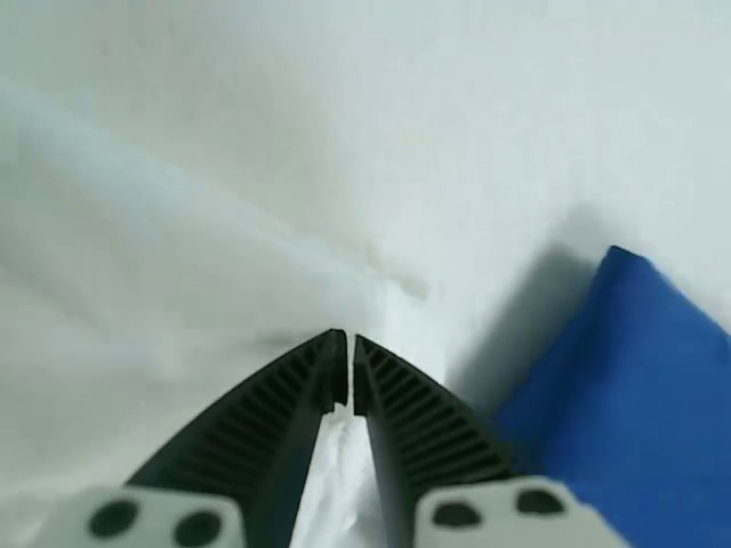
Q1. Estimate the camera's range to the point at [522, 432]. (in inches)
A1. About 5.6 inches.

Q2. 9 inches: is the point at [50, 163] farther than that from the camera? Return a boolean.
A2. False

Q3. How much distance separates the camera from the point at [83, 220]? (in inches)
A3. About 5.4 inches.

Q4. For the log: distance between the point at [99, 207] and the point at [370, 290]? (in inches)
A4. About 3.0 inches.

Q5. what depth is the point at [71, 118] at
(in inches)
A5. About 5.2 inches.

Q6. How far into the scene is the point at [99, 207], counting from the camera? (in inches)
A6. About 5.4 inches.

Q7. Depth to the point at [370, 290], please. (in inches)
A7. About 5.9 inches.

